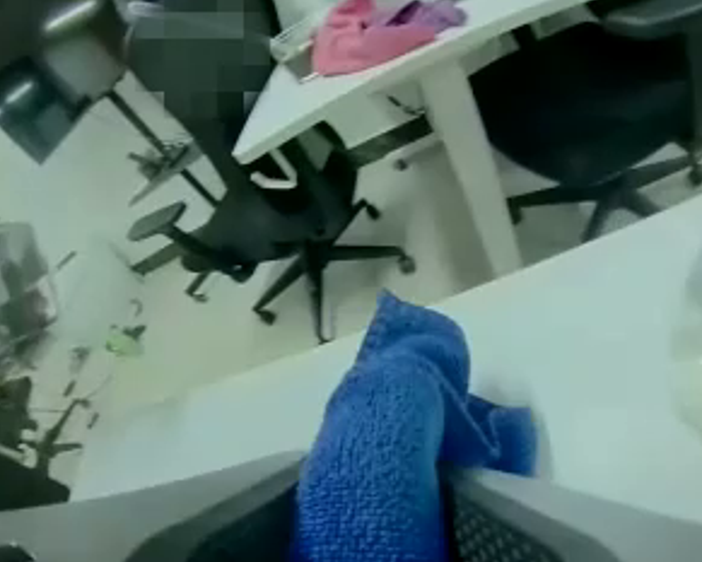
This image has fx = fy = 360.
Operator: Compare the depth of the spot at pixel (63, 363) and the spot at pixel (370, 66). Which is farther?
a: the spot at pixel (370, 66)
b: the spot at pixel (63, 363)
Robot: b
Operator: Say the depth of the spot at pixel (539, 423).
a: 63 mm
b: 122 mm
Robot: b
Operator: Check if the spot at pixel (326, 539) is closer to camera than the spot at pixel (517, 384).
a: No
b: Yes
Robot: b
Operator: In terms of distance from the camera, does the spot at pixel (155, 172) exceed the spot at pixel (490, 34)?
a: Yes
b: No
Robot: a
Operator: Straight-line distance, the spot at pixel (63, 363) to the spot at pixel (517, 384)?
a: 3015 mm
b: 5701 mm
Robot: a
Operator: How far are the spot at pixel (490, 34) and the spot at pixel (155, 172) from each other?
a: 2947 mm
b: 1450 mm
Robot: b
